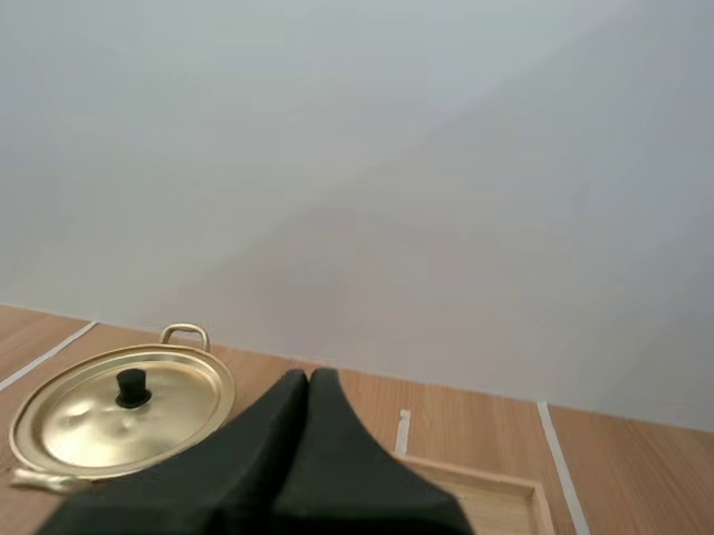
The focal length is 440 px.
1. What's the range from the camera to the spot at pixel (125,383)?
It's about 35 centimeters away.
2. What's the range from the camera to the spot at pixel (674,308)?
It's about 46 centimeters away.
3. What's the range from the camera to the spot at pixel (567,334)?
It's about 49 centimeters away.
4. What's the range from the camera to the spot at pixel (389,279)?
It's about 50 centimeters away.
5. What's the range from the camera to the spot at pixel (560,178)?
It's about 43 centimeters away.
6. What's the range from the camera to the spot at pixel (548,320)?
It's about 49 centimeters away.
